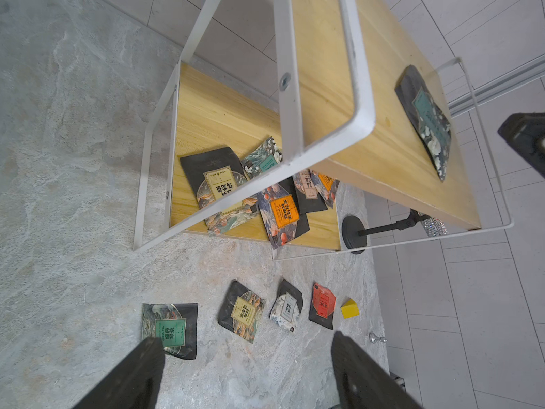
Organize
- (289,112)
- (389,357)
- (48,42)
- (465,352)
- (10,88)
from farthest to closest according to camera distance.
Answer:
(389,357), (465,352), (48,42), (10,88), (289,112)

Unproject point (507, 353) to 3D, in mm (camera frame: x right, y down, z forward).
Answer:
(547, 328, 579)

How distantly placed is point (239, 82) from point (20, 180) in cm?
46.0

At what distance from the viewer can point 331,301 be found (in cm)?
57.3

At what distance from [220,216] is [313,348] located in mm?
411

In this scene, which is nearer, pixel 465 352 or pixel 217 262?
pixel 217 262

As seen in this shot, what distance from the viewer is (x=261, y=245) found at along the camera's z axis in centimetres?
48.4

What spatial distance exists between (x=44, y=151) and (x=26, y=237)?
0.109 meters

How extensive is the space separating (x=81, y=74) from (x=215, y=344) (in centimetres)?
45.6

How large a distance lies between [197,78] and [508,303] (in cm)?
81.2

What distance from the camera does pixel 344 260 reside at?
2.190ft

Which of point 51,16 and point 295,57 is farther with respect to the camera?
point 51,16

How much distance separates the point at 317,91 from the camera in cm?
11.3

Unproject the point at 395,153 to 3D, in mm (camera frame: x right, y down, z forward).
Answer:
(88, -34, 178)

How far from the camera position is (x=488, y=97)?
0.679 metres

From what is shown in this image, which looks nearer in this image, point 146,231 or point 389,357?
point 146,231

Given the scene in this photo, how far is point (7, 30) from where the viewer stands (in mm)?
284

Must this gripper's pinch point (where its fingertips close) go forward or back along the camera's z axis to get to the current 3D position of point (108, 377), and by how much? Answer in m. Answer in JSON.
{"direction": "back", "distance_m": 0.029}

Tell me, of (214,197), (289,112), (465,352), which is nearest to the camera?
(289,112)

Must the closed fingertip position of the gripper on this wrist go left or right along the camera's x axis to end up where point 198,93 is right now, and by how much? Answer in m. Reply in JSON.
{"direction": "left", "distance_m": 0.081}

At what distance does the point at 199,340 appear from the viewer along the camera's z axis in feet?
1.151

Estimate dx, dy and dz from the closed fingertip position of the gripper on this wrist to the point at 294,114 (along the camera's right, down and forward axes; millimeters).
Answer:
(19, -90, 8)

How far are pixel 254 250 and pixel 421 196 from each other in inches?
13.13

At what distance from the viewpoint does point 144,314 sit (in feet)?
1.001

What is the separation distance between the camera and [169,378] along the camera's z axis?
309 millimetres

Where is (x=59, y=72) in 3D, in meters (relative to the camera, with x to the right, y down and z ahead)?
(-0.314, -0.183, 0.314)

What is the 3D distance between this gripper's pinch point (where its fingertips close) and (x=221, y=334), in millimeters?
335
